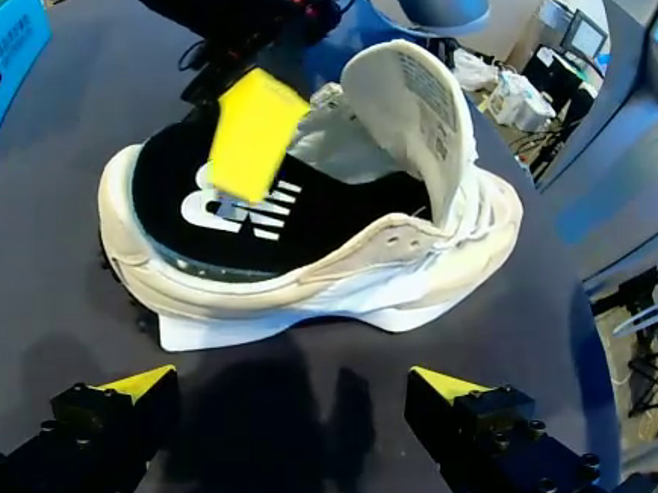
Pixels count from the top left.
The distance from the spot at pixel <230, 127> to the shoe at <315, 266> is 6.1cm.
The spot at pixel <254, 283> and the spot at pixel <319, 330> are 10.0cm apart.
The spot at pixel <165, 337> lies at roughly 16.1cm from the camera.
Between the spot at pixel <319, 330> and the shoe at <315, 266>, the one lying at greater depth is the spot at pixel <319, 330>.
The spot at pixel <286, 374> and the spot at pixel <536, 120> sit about 226.0cm from each other.
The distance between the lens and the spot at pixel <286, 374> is 19.0cm.
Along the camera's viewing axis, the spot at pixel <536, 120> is 168.6cm out.
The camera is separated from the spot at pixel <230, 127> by 9.4cm.
